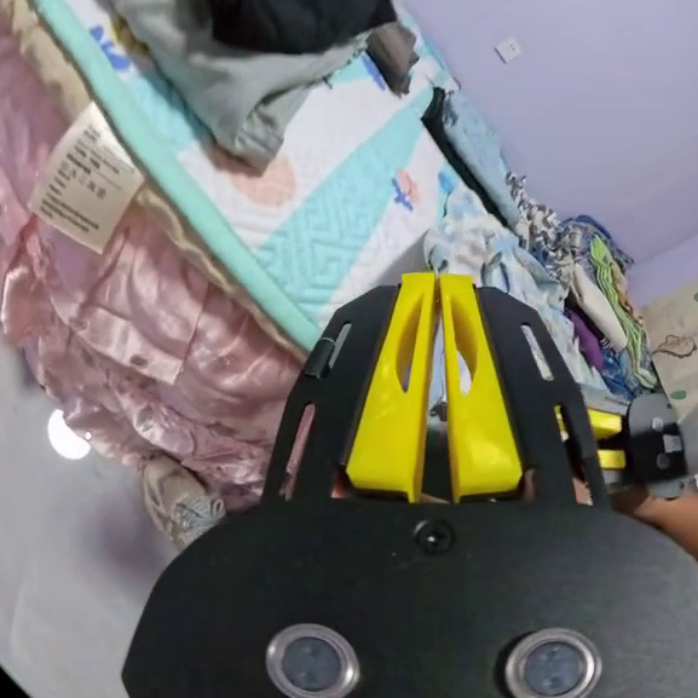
### Measured from the camera, is the spot at pixel column 676, row 98 farther than the spot at pixel column 486, row 431? (yes/no)
Yes

### camera to the spot at pixel column 665, row 85 longer than camera to the spot at pixel column 162, row 195? (yes/no)
Yes

### Tell me: the spot at pixel column 138, row 286 or the spot at pixel column 542, row 123, which is nearer the camera?
The spot at pixel column 138, row 286

### What's the depth of the spot at pixel column 316, row 299 in this frame?
Roughly 27.6 centimeters

### In three-dimensional space, how far apart are the spot at pixel column 665, row 85 and the spot at pixel column 316, row 299?
Roughly 234.5 centimeters

### How much distance lies between the spot at pixel column 138, row 286 and the spot at pixel column 486, row 431, point to point?
Roughly 28.5 centimeters

